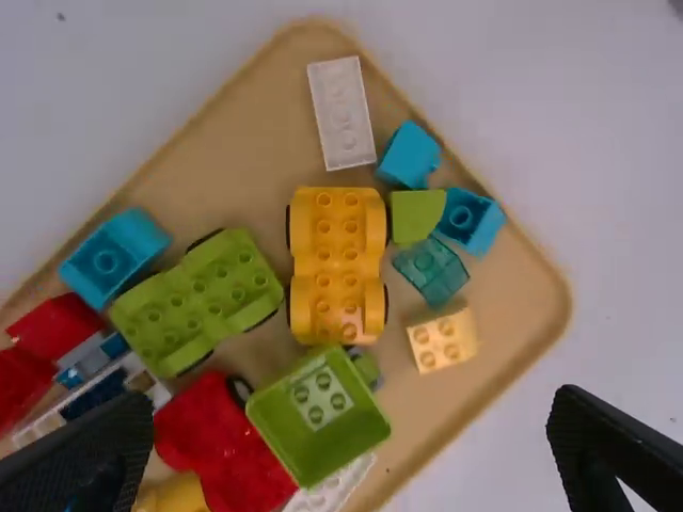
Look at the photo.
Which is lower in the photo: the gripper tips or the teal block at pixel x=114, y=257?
The gripper tips
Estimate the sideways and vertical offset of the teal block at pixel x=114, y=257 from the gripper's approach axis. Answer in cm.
14.0 cm to the left, 3.3 cm down
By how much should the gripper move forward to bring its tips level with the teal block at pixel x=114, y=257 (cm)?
15.0 cm
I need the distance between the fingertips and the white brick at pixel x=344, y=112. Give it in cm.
20.7 cm
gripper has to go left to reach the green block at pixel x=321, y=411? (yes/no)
Yes
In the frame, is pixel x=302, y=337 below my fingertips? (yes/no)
No
